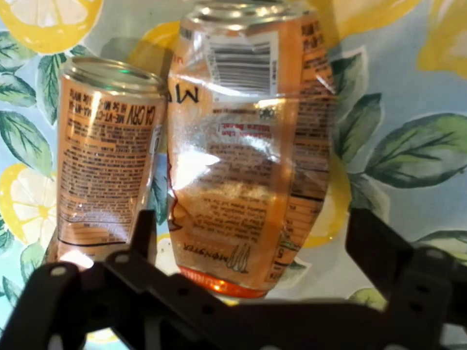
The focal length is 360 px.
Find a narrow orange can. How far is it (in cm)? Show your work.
Position in the image: (102, 175)
Edge pixels: (57, 158), (153, 165)
Span in pixels = √((153 − 57)² + (165 − 158)²) = 96 px
Real span ≈ 4.9 cm
Distance from the camera = focal length × real span / span in pixels = 360 × 4.9 / 96 = 18.4 cm
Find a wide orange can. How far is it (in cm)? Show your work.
Position in the image: (248, 160)
Edge pixels: (167, 149), (330, 149)
Span in pixels = 330 − 167 = 163 px
Real span ≈ 8.0 cm
Distance from the camera = focal length × real span / span in pixels = 360 × 8.0 / 163 = 17.7 cm
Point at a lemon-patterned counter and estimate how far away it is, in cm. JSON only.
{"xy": [423, 92], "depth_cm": 17.0}
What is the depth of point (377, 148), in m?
0.184
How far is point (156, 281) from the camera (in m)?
0.096
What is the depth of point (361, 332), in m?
0.085
